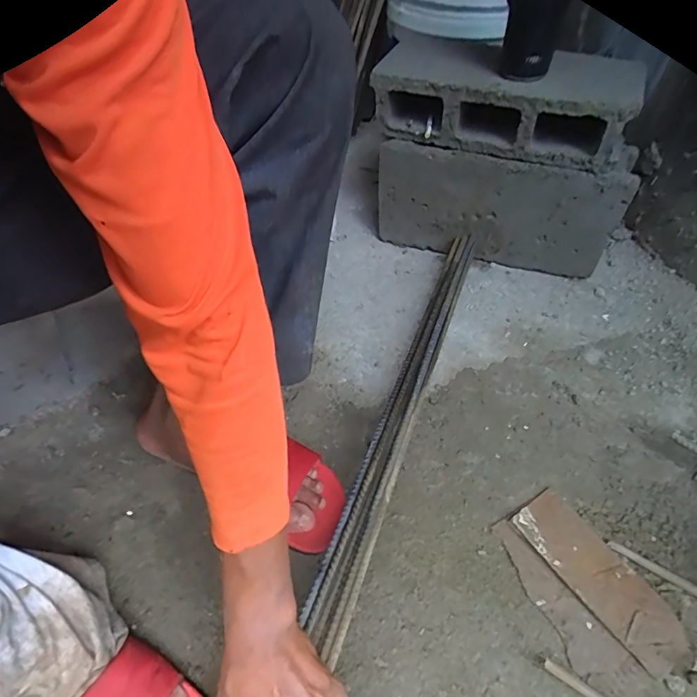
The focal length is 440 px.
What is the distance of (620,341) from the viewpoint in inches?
28.70

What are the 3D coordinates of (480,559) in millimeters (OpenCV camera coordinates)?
(158, 252, 532)

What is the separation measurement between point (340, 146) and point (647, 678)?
0.587 m

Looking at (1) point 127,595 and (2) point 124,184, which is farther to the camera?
(1) point 127,595

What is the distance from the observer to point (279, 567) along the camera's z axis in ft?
1.169

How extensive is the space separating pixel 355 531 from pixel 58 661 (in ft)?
0.931

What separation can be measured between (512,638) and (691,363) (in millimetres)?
502

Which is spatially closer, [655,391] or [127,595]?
[127,595]

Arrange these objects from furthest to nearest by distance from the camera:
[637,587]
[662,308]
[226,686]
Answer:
1. [662,308]
2. [637,587]
3. [226,686]

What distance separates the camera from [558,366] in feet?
2.308

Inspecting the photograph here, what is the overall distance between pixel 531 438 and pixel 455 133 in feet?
1.673

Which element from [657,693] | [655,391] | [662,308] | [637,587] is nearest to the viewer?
[657,693]

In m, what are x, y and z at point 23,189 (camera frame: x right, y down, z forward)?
(-0.232, -0.114, 0.317)

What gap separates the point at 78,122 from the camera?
199mm

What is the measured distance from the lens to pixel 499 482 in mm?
590

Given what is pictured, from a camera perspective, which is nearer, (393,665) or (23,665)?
(23,665)

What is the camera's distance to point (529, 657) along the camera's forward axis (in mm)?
466

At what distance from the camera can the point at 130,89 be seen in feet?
0.655

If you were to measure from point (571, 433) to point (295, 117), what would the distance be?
0.557m

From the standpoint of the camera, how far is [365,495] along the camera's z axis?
50.4 cm

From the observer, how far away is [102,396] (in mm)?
646

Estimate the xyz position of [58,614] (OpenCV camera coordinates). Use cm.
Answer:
(-24.9, 22.8, 38.0)

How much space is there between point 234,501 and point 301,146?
260 mm
